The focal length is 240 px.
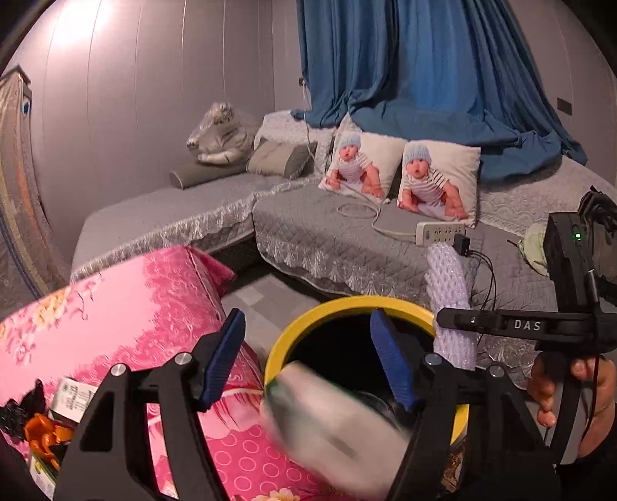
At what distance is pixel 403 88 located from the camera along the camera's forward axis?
1186 mm

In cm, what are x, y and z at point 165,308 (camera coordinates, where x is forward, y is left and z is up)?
(29.9, 21.4, -8.7)

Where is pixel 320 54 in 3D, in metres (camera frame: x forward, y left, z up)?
(1.389, -0.089, 1.545)

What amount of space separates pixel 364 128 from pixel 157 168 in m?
1.543

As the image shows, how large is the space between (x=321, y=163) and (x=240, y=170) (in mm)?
684

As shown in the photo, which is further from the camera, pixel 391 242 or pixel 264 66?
pixel 264 66

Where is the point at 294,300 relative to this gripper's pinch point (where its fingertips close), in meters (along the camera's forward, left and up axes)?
(1.032, 0.074, -0.213)

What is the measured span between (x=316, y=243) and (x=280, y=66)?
2070 mm

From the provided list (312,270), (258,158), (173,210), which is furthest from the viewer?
(258,158)

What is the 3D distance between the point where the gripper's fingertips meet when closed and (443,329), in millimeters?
147

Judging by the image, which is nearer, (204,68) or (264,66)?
(204,68)

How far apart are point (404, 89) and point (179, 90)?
5.523 feet

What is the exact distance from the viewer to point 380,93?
1217 mm

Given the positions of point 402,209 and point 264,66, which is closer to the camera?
point 402,209

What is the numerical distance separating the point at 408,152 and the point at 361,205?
0.390m

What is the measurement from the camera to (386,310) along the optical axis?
0.360 meters

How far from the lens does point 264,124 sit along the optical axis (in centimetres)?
183.9

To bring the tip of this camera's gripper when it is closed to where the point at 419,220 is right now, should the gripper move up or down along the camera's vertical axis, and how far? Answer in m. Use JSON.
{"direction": "up", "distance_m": 0.160}

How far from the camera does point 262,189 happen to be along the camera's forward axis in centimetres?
130.7

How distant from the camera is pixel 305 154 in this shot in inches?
58.86

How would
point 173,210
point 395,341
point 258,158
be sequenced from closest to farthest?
point 395,341
point 173,210
point 258,158

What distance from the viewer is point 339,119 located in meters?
1.411

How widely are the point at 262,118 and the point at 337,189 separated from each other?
52.05 inches

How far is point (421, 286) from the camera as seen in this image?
2.129 ft

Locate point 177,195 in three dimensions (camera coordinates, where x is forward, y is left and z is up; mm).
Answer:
(1347, 855, 358)

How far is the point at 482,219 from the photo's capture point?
0.947 meters

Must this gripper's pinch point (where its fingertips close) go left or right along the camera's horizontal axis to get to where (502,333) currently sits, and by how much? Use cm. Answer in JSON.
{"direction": "right", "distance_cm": 13.7}
